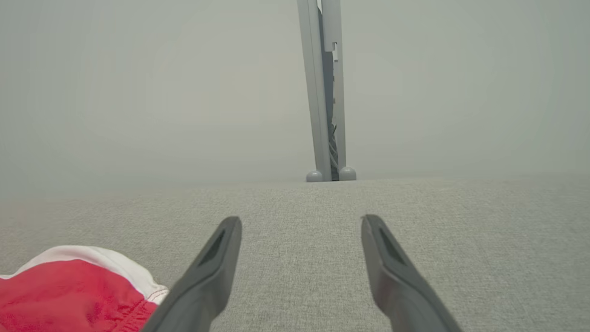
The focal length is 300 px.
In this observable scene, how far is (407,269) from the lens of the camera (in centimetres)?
7.8

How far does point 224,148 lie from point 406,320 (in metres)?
0.654

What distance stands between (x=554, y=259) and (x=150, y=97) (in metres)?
0.711

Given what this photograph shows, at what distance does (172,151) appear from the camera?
70.4cm

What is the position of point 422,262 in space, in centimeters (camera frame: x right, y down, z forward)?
(10.3, 7.8, 23.2)

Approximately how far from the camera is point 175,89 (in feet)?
2.118

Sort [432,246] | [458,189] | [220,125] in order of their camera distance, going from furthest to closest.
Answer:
[220,125] → [458,189] → [432,246]

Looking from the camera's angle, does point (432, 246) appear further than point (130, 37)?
No

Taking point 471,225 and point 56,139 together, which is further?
point 56,139

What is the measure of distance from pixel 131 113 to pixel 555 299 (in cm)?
75.8

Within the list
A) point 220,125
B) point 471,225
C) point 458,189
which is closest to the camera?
point 471,225

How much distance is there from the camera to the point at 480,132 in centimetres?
61.1

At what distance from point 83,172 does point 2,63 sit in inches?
10.93

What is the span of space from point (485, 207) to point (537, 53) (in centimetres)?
42.2

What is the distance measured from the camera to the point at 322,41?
596mm

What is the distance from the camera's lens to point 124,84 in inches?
25.66

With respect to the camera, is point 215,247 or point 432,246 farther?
point 432,246

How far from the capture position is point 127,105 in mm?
668

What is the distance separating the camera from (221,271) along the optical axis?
3.16 inches

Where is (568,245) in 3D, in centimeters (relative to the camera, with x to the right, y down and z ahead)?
(22.9, 6.6, 23.4)

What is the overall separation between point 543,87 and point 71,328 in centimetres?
75.5

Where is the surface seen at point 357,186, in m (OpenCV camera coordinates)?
(0.078, 0.026, 0.373)

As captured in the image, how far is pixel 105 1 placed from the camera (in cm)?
59.1
